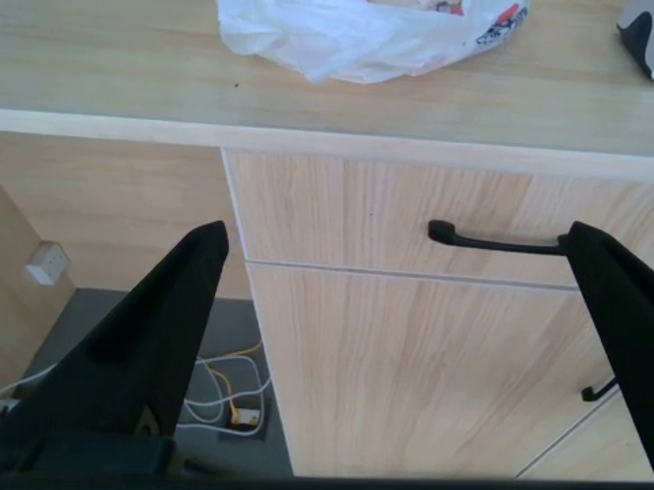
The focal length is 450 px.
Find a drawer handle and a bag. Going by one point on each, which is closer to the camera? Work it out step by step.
Drawer handle: at (442, 229), depth ≈ 35.1 cm
Bag: at (357, 41), depth ≈ 27.6 cm
Compare the depths: 27.6 < 35.1
Closer to the camera: bag
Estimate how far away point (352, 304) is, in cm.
44.4
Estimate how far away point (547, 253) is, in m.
0.356
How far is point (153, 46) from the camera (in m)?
0.354
